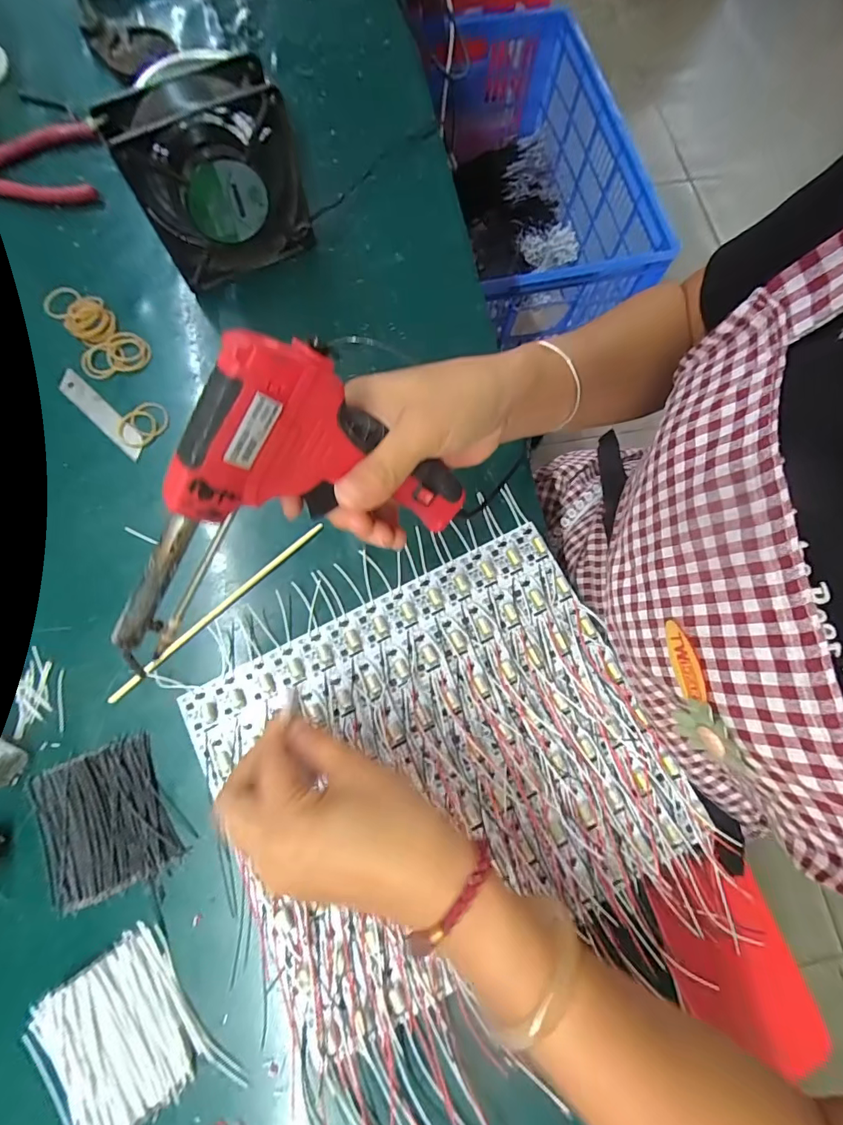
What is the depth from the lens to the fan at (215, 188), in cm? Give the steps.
Opposite edges: (172, 61), (280, 261)
Real span across the line of sight ≈ 17.6 cm
Span in pixels = sqrt((280 - 172)^2 + (261 - 61)^2) = 227 px
Focal length ≈ 460 px
Depth = focal length * real span / span in pixels = 460 * 17.6 / 227 = 35.7 cm
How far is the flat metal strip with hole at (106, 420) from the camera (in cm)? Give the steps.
Opposite edges: (62, 376), (141, 451)
Real span across the line of sight ≈ 8.9 cm
Span in pixels = sqrt((141 - 62)^2 + (451 - 376)^2) = 109 px
Depth = focal length * real span / span in pixels = 460 * 8.9 / 109 = 37.6 cm
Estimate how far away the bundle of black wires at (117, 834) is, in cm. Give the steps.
Opposite edges: (78, 756), (125, 890)
Real span across the line of sight ≈ 9.4 cm
Span in pixels = sqrt((125 - 78)^2 + (890 - 756)^2) = 142 px
Depth = focal length * real span / span in pixels = 460 * 9.4 / 142 = 30.5 cm
